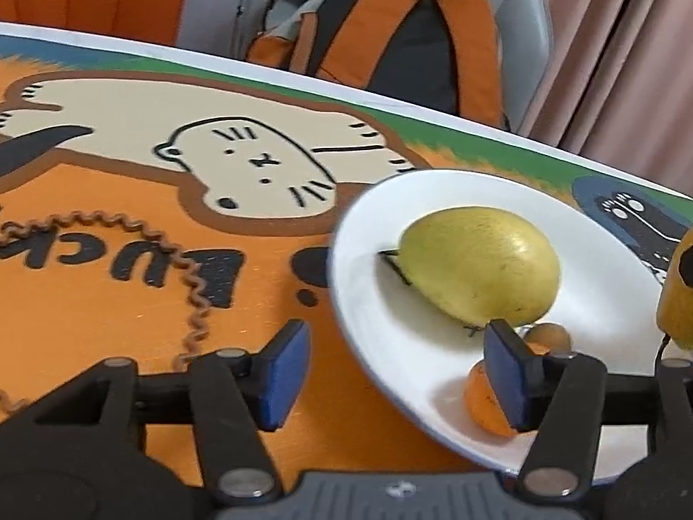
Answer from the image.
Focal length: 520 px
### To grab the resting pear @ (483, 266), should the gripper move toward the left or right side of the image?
Right.

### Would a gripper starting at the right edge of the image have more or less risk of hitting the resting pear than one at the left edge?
More.

